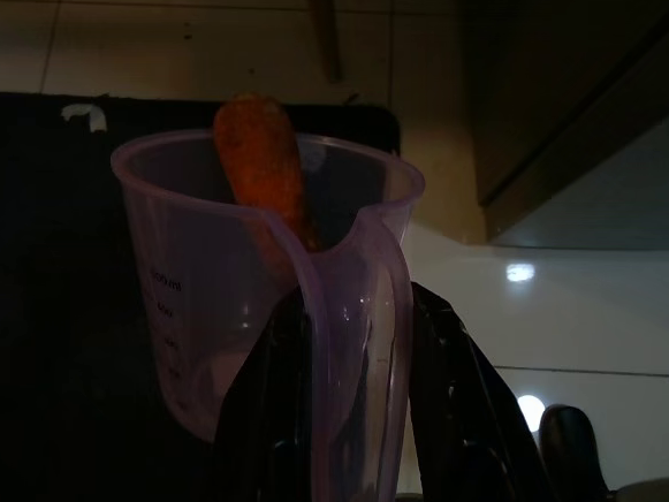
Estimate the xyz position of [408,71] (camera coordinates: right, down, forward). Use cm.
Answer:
(11.6, -28.1, 73.7)

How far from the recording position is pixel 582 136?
0.38m

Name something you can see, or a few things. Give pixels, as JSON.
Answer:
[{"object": "clear purple cup", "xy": [250, 278]}, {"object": "carrot", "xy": [259, 168]}]

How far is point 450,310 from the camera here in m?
0.09

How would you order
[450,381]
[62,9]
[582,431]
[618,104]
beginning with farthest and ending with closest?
[62,9] > [582,431] > [618,104] > [450,381]

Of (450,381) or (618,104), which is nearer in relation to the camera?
(450,381)

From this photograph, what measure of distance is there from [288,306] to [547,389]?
61.4 cm

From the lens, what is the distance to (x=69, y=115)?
719 millimetres

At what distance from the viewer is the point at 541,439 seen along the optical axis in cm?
58.7

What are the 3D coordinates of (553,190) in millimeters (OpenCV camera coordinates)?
(206, -57, 440)

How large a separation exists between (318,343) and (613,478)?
653 mm

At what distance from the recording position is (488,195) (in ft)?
2.07

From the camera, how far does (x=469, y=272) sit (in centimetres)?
64.8

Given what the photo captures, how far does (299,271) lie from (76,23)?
92.4 cm

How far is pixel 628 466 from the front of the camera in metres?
0.58

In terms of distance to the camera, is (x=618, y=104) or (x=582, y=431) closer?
(x=618, y=104)

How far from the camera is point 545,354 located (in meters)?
0.62

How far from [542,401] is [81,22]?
942 millimetres
